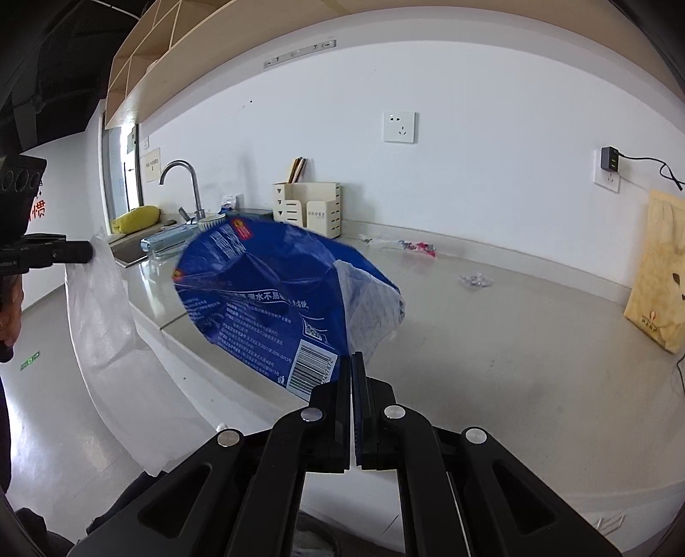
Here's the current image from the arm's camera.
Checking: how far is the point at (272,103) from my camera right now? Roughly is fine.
71 centimetres from the camera.

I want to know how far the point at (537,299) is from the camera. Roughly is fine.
46 centimetres or so.

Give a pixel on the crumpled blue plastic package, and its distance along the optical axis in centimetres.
(274,300), 13 centimetres

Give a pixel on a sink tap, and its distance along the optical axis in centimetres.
(196,191), 85 centimetres

